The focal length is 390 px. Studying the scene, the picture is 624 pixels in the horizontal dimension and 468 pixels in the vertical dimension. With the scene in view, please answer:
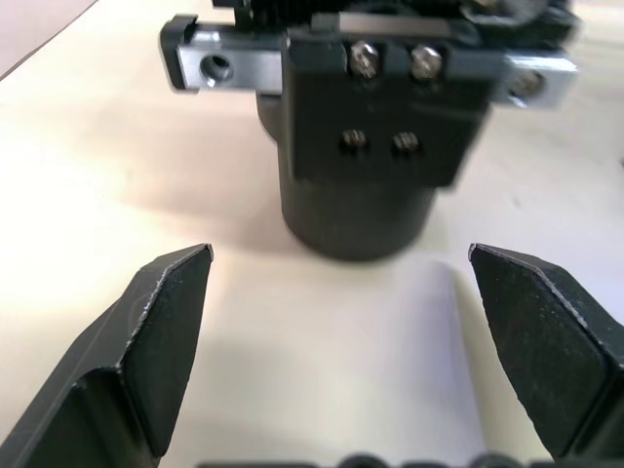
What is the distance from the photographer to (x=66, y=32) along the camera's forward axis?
8.12 inches

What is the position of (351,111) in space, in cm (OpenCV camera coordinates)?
(0.7, -2.2, 7.0)

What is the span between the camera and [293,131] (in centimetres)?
7.4

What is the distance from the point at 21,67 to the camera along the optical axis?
187mm

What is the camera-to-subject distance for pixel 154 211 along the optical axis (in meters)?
0.125

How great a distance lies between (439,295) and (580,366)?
4.7cm

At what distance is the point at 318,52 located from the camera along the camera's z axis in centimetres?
6.4

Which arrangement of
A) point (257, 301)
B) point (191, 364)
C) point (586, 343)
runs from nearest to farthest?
point (586, 343)
point (191, 364)
point (257, 301)

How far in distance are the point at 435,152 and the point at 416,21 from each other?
2.4 cm

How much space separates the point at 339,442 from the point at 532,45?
8.9cm

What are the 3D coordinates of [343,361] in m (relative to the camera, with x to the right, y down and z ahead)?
(0.008, 0.032, 0.096)

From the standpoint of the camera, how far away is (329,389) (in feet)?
0.302

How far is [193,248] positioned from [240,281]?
0.89 inches

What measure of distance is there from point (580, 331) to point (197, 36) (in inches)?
3.43

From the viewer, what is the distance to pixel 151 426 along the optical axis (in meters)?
0.064

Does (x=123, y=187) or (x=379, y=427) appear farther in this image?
(x=123, y=187)

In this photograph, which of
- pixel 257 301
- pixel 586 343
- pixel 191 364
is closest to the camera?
pixel 586 343

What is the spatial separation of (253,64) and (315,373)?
71 millimetres

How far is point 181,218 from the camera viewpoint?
123 millimetres

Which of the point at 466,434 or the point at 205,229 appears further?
the point at 205,229

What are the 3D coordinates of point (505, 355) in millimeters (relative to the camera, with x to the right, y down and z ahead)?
(42, 26, 82)

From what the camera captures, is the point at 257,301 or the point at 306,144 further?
the point at 257,301

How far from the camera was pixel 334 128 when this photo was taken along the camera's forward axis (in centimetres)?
7.2
